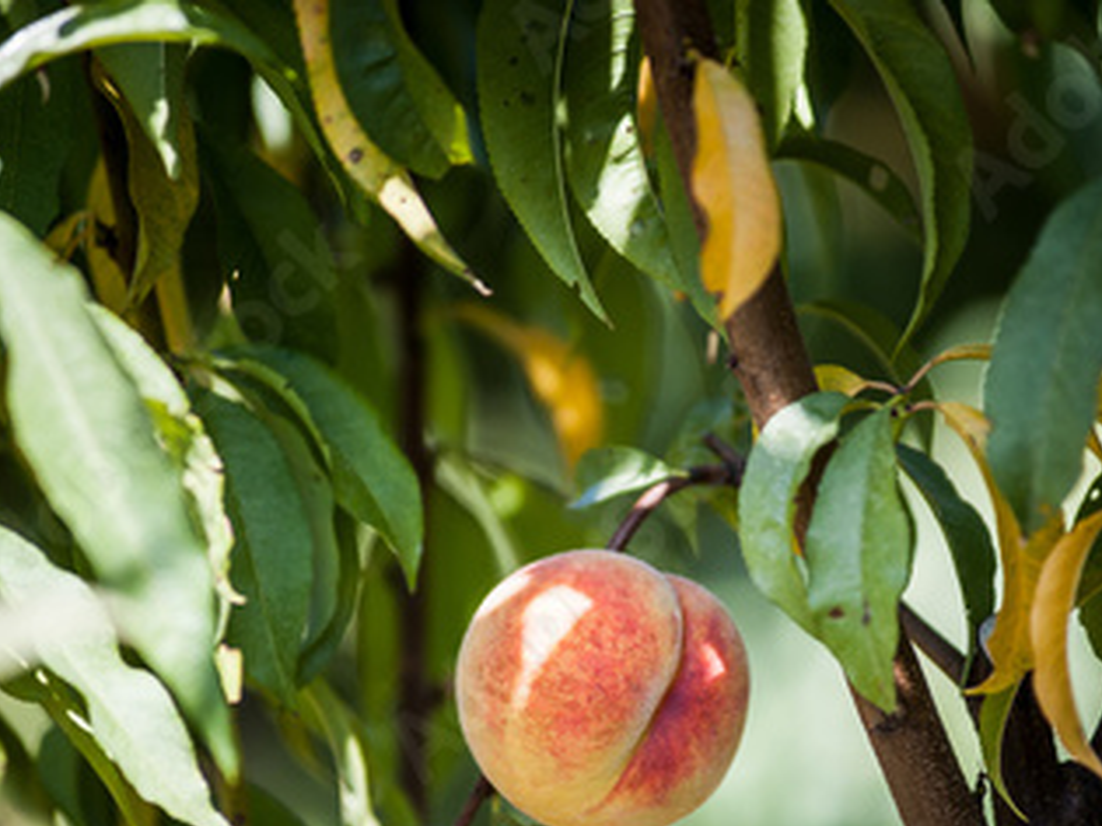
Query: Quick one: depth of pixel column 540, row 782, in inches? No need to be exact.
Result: 33
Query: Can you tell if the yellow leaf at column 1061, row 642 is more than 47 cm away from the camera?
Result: Yes.
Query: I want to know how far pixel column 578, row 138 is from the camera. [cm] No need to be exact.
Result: 80
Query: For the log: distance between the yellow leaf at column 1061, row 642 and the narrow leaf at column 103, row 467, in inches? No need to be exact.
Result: 9
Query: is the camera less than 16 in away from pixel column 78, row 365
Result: No.
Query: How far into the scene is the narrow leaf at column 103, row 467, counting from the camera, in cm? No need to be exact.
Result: 60
